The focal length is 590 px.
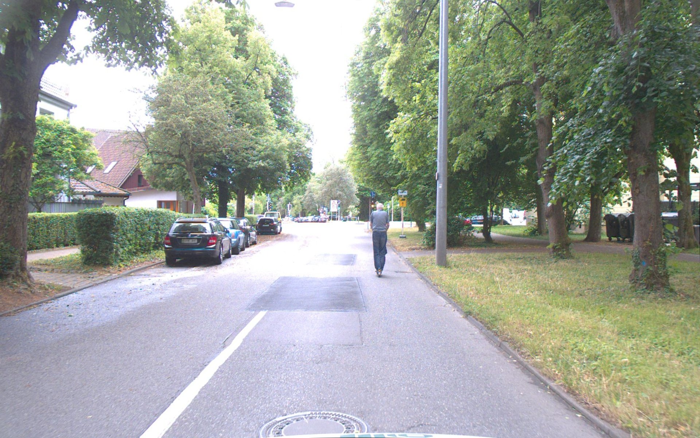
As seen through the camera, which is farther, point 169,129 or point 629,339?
point 169,129

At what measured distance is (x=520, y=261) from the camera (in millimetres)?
18802

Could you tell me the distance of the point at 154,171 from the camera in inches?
1512

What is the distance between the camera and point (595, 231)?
30156mm

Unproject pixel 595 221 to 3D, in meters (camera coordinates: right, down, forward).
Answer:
(12.27, 0.27, 30.15)

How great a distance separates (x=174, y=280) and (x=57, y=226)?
37.0ft

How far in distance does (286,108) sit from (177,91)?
15.9m

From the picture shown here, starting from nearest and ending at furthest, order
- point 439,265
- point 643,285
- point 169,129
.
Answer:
point 643,285 < point 439,265 < point 169,129

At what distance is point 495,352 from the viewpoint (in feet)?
22.7

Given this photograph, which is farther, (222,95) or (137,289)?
(222,95)

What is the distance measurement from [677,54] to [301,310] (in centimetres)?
740

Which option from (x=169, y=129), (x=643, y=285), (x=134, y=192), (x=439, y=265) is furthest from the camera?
(x=134, y=192)

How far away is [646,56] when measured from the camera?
9.40 m

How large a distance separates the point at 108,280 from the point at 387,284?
22.0 feet

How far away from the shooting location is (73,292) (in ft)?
39.0

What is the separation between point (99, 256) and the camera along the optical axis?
15.9 meters

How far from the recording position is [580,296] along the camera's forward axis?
33.6 feet

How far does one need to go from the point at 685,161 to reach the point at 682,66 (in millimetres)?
14572

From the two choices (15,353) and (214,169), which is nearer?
(15,353)

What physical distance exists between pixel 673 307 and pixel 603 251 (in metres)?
14.2

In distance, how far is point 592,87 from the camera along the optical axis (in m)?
9.77

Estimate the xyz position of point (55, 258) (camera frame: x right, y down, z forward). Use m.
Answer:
(-9.51, 1.31, 18.65)

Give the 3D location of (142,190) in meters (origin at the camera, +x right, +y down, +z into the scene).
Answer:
(-17.11, -1.90, 47.27)
